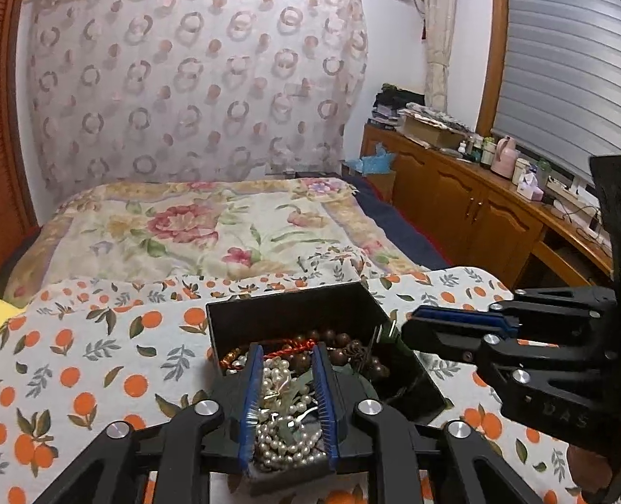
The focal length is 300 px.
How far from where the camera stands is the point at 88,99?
4.141 feet

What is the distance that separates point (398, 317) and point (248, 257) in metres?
0.604

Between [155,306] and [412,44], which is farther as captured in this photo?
[412,44]

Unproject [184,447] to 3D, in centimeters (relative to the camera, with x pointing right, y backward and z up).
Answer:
(-3.0, -5.6, -4.8)

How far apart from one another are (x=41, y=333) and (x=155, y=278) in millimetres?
512

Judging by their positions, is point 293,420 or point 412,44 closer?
point 293,420

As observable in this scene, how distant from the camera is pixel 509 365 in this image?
0.299 ft

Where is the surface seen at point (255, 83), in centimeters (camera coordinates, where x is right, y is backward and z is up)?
(-33.9, -168.9, 111.8)

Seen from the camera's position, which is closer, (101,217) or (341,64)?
(101,217)

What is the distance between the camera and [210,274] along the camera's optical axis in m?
0.729

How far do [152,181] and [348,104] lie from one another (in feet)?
4.877

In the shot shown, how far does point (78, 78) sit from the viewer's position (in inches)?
45.39

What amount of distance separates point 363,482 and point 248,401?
14.3 centimetres

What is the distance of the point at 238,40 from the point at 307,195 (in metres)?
1.202

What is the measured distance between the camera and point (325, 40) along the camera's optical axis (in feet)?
5.389

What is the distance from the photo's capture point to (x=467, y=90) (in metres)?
1.623

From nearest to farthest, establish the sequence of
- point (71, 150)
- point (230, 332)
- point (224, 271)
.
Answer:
point (230, 332) < point (224, 271) < point (71, 150)

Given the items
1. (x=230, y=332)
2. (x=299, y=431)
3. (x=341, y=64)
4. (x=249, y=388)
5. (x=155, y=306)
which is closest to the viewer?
(x=249, y=388)

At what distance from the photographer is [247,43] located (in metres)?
1.513

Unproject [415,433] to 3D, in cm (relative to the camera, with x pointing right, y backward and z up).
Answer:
(3.1, -6.7, -5.0)

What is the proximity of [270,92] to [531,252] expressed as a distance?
1.780 metres

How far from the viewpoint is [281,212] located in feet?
3.666

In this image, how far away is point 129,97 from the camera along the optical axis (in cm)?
139.6
